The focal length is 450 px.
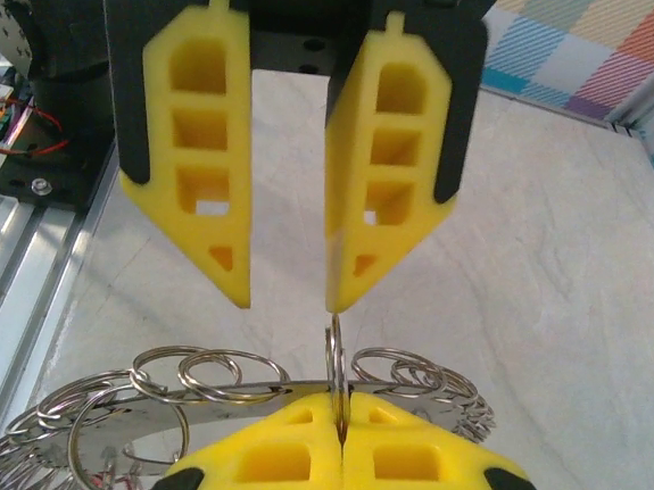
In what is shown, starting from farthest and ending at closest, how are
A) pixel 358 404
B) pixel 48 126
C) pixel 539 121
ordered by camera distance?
1. pixel 539 121
2. pixel 48 126
3. pixel 358 404

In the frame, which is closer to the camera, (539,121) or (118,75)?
(118,75)

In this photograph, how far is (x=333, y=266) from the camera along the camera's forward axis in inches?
4.32

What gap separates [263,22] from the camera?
119 mm

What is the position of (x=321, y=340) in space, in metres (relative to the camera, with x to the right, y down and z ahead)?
(-0.005, 0.078, 0.366)

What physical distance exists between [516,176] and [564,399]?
275 mm

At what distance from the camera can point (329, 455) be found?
66mm

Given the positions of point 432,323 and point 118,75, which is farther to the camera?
point 432,323

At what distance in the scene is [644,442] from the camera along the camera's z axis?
403mm

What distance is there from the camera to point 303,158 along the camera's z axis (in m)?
0.466

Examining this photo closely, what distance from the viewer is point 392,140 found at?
98 millimetres

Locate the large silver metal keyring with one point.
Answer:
(239, 390)

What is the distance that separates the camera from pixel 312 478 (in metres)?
0.061

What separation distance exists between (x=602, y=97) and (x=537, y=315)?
50.5 cm

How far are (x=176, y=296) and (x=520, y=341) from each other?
12.45 inches

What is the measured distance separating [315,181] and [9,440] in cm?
37.7

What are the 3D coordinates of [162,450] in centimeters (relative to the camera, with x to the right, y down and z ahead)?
(-10.8, 13.5, 29.1)

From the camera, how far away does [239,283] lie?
99mm
